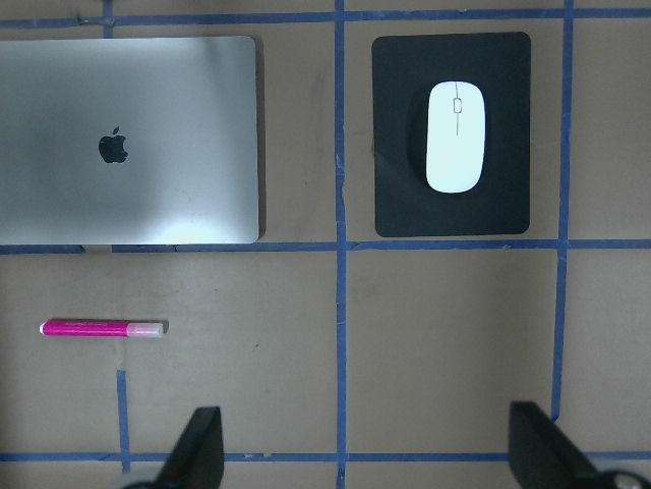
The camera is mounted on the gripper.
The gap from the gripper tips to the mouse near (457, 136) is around 38.0 centimeters.
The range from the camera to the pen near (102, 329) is 51.5 centimeters.
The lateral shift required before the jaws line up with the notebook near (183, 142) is 16.5 centimeters left.
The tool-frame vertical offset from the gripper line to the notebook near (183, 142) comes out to 12.7 centimeters up.
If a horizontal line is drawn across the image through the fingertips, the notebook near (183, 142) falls above it.
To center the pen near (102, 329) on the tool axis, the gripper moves 25.9 centimeters left and 7.4 centimeters down.
